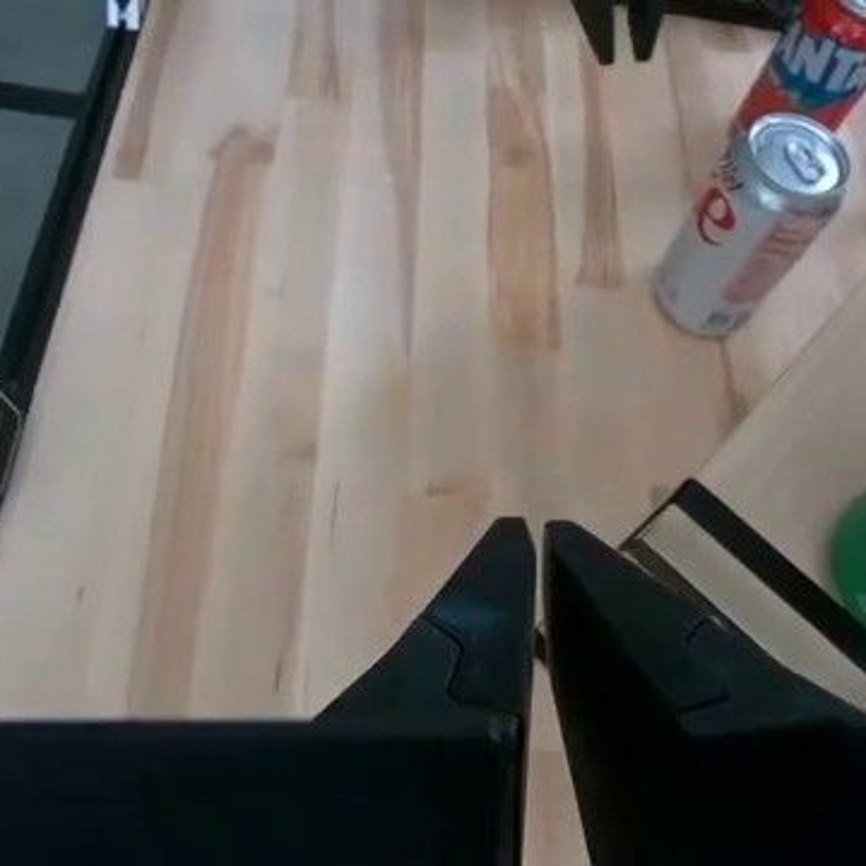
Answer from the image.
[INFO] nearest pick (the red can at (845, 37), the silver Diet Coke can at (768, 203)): The silver Diet Coke can.
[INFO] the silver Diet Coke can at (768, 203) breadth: 59 millimetres.
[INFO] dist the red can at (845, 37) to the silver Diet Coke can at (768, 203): 163 millimetres.
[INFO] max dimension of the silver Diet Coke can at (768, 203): 126 millimetres.
